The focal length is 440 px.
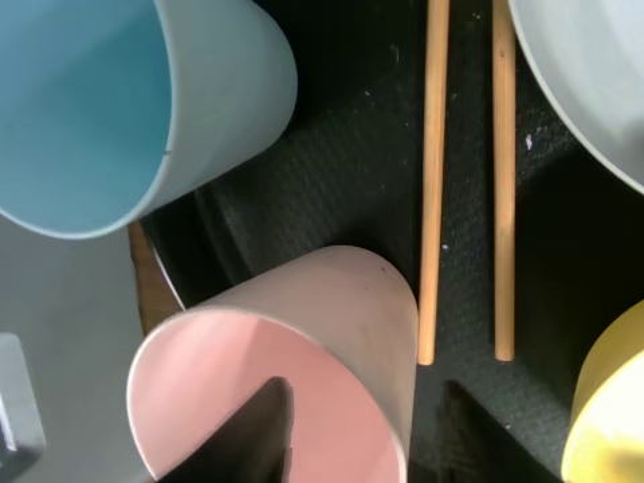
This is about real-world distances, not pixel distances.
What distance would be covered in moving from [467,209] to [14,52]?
0.466 feet

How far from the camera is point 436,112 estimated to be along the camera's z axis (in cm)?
14.5

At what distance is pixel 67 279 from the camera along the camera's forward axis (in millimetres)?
194

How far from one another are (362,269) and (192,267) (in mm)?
85

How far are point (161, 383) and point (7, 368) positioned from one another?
0.327ft

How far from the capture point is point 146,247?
8.60 inches

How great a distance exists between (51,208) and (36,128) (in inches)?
1.01

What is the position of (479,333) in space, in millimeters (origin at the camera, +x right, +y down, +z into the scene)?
(62, 36, 166)

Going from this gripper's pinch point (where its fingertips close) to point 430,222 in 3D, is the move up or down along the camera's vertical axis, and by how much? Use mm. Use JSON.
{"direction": "up", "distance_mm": 42}

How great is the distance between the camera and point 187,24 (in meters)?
0.092

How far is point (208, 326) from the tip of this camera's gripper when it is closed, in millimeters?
52

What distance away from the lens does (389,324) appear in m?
0.128

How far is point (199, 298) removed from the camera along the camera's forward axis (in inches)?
7.77

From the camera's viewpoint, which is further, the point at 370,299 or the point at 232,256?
the point at 232,256

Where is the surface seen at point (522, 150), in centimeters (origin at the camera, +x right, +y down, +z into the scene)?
(6.8, -3.1, 14.2)

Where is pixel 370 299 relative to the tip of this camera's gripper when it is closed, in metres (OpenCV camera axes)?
(0.006, -0.017, 0.035)

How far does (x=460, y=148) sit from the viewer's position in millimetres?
149

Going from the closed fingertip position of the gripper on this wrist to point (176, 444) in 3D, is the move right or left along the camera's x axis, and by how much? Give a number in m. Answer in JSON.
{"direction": "left", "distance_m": 0.049}

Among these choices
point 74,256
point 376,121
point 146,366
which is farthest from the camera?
point 74,256

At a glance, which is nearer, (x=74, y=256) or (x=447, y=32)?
(x=447, y=32)

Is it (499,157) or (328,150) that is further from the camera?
(328,150)

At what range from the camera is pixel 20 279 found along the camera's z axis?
0.582ft

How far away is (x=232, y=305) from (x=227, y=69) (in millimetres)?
56

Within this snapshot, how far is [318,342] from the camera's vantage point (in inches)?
3.72

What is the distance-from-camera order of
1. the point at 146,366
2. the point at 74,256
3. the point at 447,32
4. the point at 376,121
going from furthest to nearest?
the point at 74,256 → the point at 376,121 → the point at 447,32 → the point at 146,366

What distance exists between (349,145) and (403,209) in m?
0.032

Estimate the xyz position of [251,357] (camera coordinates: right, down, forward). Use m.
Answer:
(-0.023, 0.039, 0.148)
